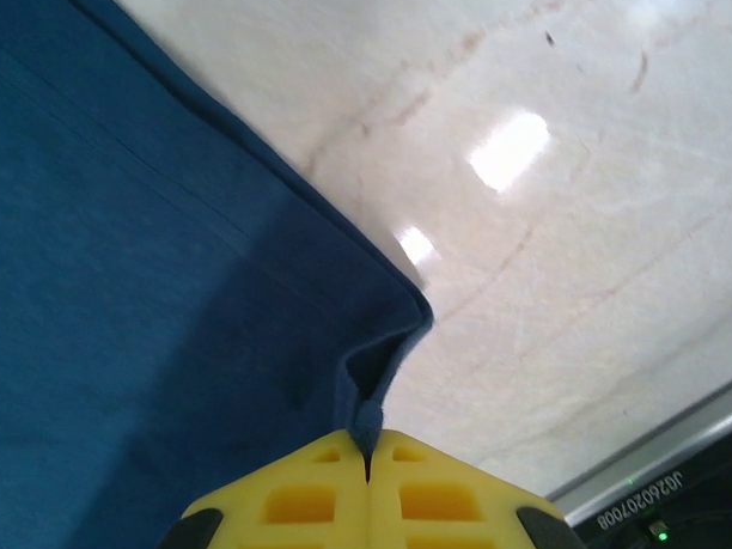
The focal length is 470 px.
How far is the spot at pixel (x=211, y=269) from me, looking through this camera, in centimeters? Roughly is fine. 14 centimeters
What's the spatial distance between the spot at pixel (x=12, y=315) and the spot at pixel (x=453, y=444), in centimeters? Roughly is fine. 16 centimeters
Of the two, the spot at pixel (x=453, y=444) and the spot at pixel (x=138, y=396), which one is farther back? The spot at pixel (x=453, y=444)
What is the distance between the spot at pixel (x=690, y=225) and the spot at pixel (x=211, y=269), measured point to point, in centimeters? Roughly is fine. 15 centimeters
